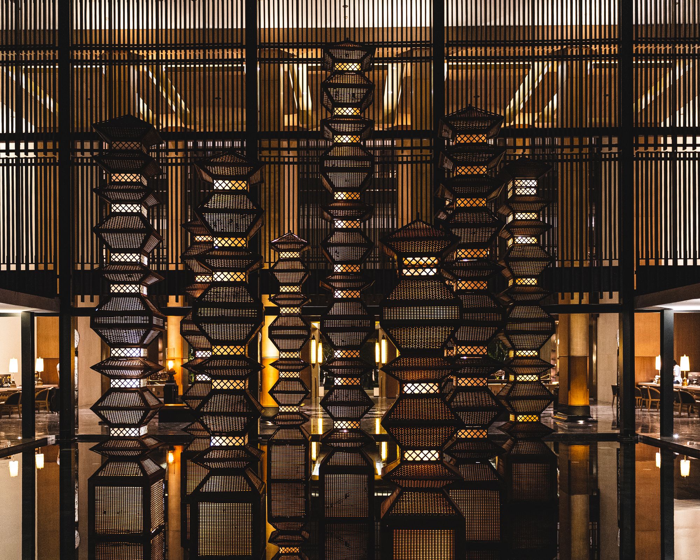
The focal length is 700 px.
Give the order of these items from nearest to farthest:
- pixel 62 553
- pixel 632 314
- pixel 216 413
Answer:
pixel 62 553, pixel 216 413, pixel 632 314

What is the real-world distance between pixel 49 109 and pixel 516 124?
7.51m

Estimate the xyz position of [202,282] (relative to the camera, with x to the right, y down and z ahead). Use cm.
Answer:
(-185, 3, 884)

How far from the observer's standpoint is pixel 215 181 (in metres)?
6.43

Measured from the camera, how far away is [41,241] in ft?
36.5

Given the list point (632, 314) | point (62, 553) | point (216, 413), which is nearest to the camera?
point (62, 553)

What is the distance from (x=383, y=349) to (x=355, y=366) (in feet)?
32.8

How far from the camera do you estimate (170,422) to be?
12906 mm

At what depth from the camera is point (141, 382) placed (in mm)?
6957

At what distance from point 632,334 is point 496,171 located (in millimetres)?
3282

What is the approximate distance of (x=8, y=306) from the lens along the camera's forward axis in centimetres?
957

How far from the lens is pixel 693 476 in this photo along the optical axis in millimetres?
7875

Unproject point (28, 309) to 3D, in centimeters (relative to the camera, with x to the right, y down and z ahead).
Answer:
(-481, 45, 1052)

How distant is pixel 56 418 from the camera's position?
47.4ft

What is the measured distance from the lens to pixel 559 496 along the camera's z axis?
6789 millimetres

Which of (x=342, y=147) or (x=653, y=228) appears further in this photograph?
(x=653, y=228)

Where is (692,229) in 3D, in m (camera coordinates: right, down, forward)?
(5.36, -0.79, 11.00)

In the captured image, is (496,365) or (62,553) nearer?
(62,553)

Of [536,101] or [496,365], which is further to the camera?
[536,101]

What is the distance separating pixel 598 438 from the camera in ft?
36.2

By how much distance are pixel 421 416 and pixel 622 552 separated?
173 centimetres

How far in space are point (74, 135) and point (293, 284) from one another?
15.9 ft

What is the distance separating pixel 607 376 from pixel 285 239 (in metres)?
12.1
